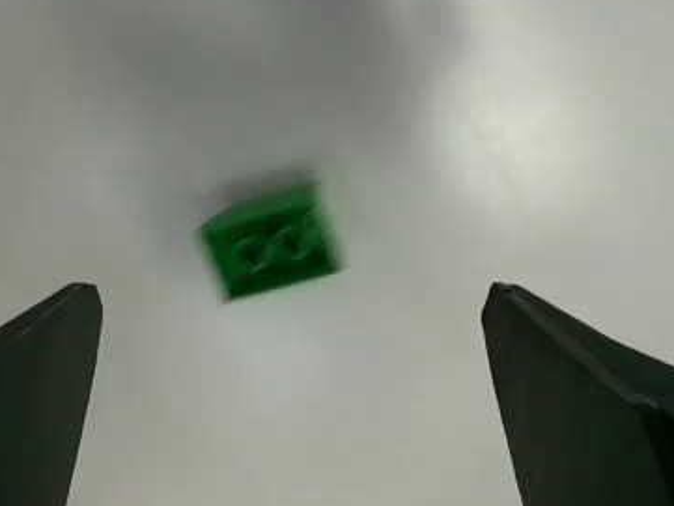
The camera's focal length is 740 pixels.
Question: What's the range from the camera to the spot at (x=239, y=167)? Roughly is fine. Spell it out.
Answer: Two hundred eighty-two millimetres.

Question: How far away from the viewer does the spot at (x=646, y=64) sit? Roughly is fine. Spell it out.
Answer: Two hundred sixty-five millimetres.

Question: Guess how far the spot at (x=267, y=133) is from the lens. Roughly is fine. Spell it out.
Answer: Two hundred seventy-seven millimetres.

Question: dist the spot at (x=251, y=445) to the spot at (x=646, y=64)? Roughly is fine. Spell it out.
Answer: Two hundred twenty-four millimetres.

Question: the spot at (x=465, y=312) vs the spot at (x=14, y=21), which is further away
Answer: The spot at (x=465, y=312).

Question: I need to know: is the spot at (x=251, y=445) over 130 millimetres from the camera?
Answer: Yep.

Question: What distance is the spot at (x=273, y=221) from the camera at? Roughly is fine. Spell it out.
Answer: Two hundred seventy millimetres.

